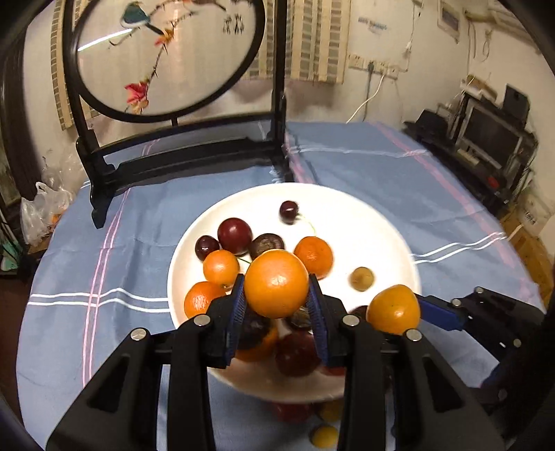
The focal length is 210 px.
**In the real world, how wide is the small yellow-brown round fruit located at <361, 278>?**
2.6cm

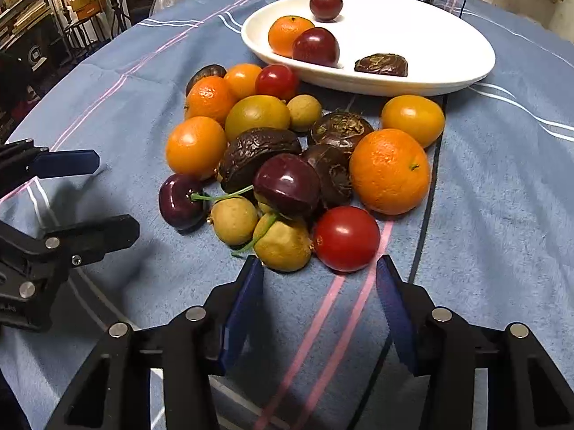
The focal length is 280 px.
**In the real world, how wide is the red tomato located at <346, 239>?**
3.0cm

